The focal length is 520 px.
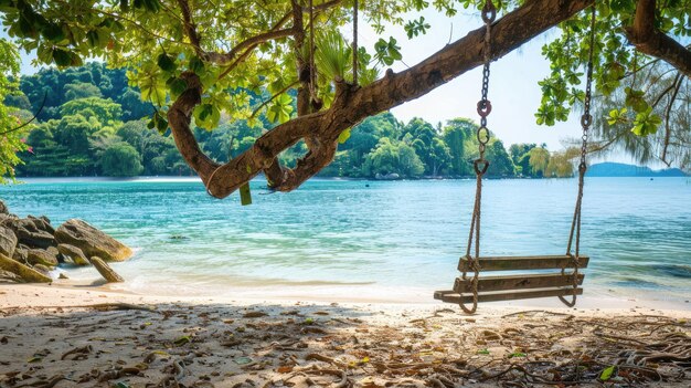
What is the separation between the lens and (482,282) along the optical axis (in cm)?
398

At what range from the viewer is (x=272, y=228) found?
86.3ft

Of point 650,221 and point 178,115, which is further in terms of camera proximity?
point 650,221

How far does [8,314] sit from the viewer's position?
546 cm

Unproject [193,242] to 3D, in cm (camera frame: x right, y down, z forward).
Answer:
(-571, 183, 1975)

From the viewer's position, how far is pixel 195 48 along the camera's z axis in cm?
456

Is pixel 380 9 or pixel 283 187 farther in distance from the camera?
pixel 380 9

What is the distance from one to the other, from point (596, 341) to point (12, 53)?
1449cm

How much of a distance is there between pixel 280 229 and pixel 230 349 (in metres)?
21.7

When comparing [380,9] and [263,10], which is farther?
[380,9]

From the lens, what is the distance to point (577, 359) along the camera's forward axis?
12.7 feet

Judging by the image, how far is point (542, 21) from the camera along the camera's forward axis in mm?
3340

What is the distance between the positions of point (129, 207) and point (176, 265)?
89.0 feet

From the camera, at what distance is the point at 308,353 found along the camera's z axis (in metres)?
4.12

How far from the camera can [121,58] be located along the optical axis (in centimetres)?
606

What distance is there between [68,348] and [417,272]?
10.9 meters

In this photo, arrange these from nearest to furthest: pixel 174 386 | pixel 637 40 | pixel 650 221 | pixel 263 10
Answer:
pixel 174 386 < pixel 637 40 < pixel 263 10 < pixel 650 221

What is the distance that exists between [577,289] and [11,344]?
15.0ft

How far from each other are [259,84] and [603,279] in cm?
1074

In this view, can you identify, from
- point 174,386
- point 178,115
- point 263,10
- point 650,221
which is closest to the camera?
point 174,386

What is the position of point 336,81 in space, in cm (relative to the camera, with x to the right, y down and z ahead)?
(-7, -85, 395)

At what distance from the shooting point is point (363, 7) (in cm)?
788

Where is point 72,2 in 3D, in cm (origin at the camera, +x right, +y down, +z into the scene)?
(-167, -117, 321)
